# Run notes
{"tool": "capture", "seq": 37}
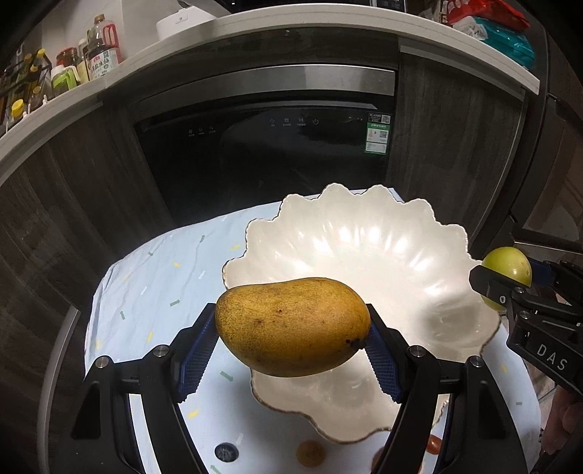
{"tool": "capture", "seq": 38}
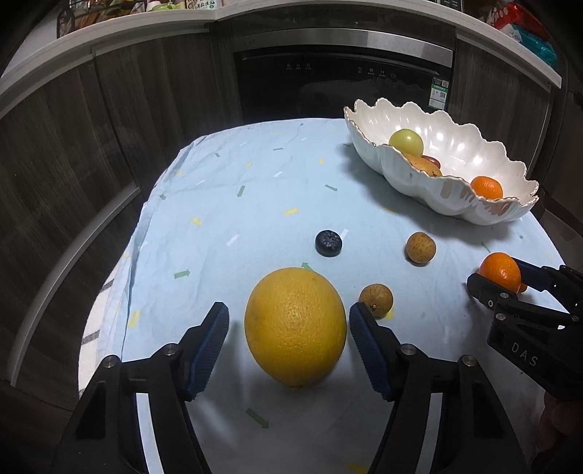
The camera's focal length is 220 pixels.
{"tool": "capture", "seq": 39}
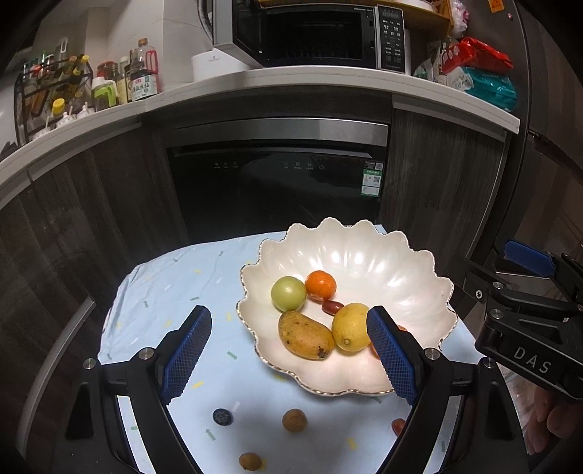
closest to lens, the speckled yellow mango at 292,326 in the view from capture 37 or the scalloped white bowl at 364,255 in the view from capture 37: the speckled yellow mango
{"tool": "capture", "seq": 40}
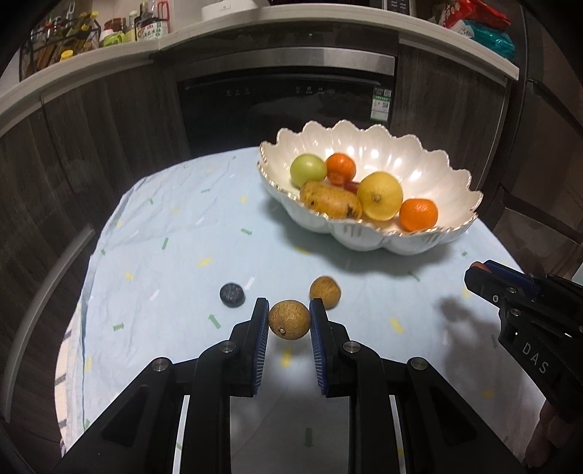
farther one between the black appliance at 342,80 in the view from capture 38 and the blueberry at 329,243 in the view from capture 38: the black appliance
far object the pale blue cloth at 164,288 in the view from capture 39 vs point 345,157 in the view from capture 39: point 345,157 in the view from capture 39
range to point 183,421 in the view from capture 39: 18 centimetres
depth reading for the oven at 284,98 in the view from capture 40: 46 centimetres
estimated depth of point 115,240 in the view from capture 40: 23 centimetres
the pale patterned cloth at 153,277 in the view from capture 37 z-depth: 29 centimetres
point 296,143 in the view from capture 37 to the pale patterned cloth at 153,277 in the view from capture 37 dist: 35 centimetres
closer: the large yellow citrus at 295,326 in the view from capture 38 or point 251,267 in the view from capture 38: the large yellow citrus at 295,326 in the view from capture 38
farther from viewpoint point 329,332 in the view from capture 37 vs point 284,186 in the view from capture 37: point 284,186 in the view from capture 37
